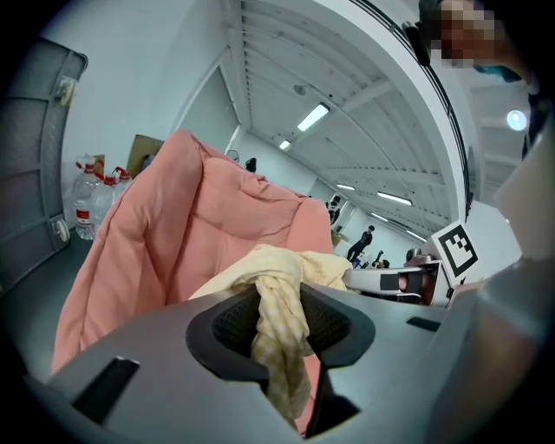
Of the spot at pixel x=213, y=127 and the spot at pixel x=386, y=253, the one in front from the camera's view is the spot at pixel x=213, y=127.
Between the spot at pixel x=200, y=153 and the spot at pixel x=166, y=261, the lens is nearest to the spot at pixel x=166, y=261.
Looking at the spot at pixel x=221, y=245 and the spot at pixel x=376, y=145, the camera sits closer to the spot at pixel x=221, y=245.
Relative to the camera, the spot at pixel x=199, y=196 sits at a depth of thirty-five centimetres.
